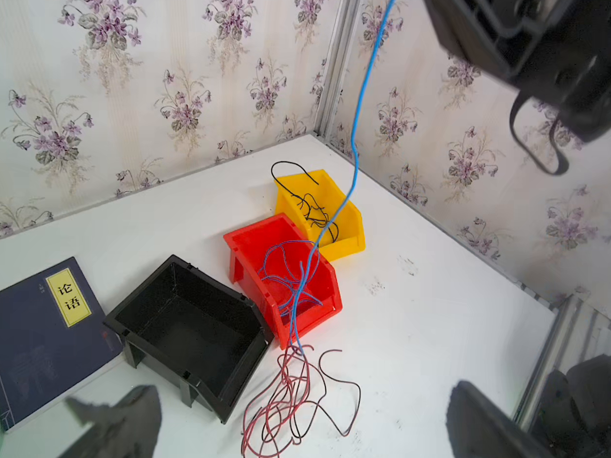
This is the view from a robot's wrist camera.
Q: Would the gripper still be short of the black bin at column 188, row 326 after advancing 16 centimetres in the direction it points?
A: yes
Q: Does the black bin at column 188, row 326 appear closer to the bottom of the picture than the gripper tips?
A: no
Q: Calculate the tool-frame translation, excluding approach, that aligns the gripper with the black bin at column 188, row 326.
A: left by 17.0 centimetres / down by 27.1 centimetres
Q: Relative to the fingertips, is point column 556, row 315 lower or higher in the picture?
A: higher
